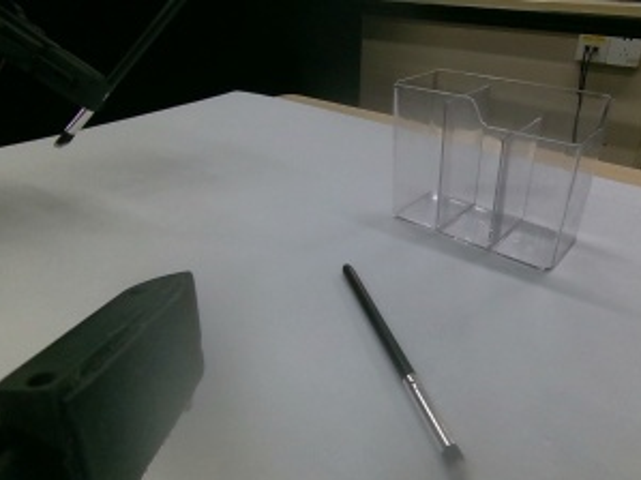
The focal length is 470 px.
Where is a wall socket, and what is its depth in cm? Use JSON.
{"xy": [618, 52], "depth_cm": 126.7}
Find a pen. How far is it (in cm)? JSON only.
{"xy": [449, 448], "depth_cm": 18.6}
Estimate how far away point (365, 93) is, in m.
1.803
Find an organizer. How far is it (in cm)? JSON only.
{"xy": [498, 138], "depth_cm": 27.7}
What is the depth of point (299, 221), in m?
0.353
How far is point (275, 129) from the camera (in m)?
0.540
